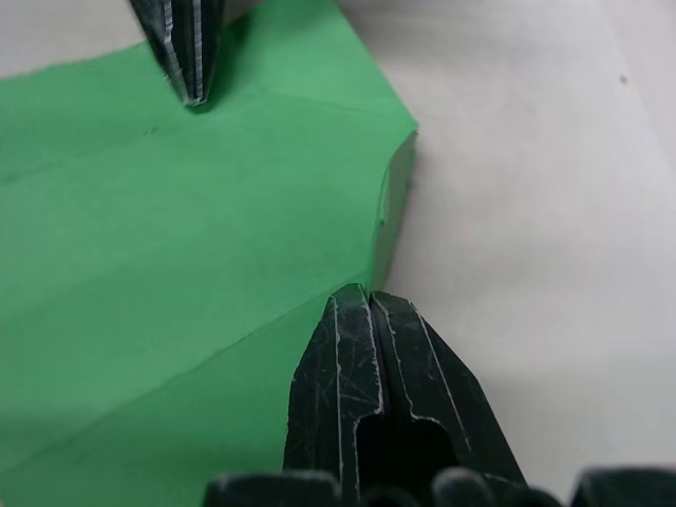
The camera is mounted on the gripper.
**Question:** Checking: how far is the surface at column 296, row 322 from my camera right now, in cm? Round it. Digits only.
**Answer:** 10

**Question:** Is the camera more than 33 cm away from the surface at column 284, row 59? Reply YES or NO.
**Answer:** NO

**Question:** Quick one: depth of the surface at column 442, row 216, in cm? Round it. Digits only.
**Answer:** 13

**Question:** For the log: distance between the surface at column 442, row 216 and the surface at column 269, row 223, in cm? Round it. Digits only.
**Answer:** 6

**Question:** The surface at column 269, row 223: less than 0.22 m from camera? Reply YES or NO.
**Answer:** YES

